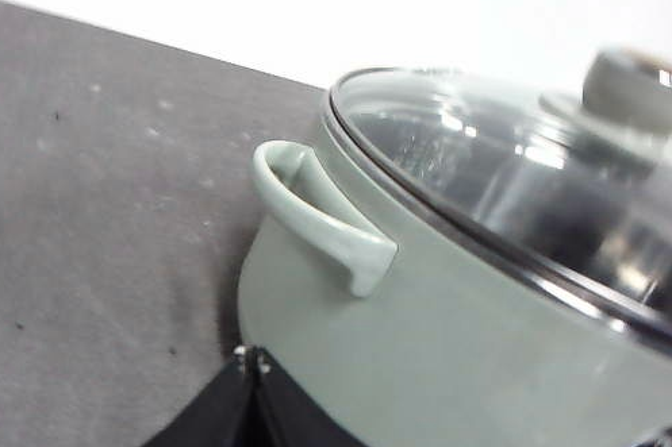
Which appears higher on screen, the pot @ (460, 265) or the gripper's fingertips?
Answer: the pot @ (460, 265)
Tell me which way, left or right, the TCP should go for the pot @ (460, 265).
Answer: right
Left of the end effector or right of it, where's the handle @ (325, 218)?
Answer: right
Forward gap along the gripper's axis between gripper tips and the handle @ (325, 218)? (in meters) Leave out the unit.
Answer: 0.094
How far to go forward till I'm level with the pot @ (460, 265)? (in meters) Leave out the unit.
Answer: 0.074
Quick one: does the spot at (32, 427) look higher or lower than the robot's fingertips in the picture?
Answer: lower
